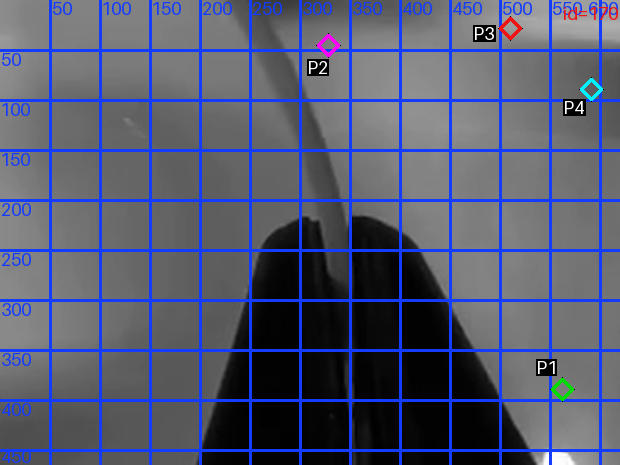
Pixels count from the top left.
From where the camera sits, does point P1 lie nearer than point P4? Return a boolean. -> False
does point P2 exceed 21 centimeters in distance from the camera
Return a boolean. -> True
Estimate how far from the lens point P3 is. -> 42.1 centimeters.
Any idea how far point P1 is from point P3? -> 28.3 centimeters.
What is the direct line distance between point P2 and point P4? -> 13.8 centimeters.
